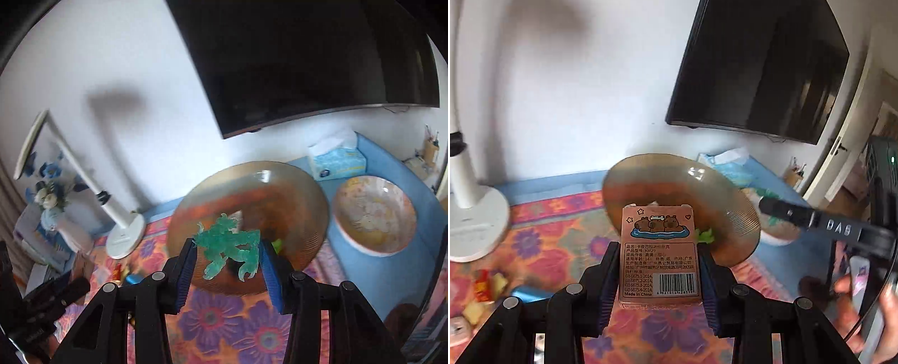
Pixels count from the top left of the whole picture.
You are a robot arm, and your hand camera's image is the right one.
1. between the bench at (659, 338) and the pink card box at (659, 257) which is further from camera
bench
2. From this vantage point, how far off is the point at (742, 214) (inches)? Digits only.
15.3
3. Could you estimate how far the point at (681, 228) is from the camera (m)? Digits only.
0.113
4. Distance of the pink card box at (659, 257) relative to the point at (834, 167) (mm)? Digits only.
1992
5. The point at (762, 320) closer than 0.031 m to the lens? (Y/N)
N.
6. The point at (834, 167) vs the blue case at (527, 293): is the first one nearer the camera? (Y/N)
N.
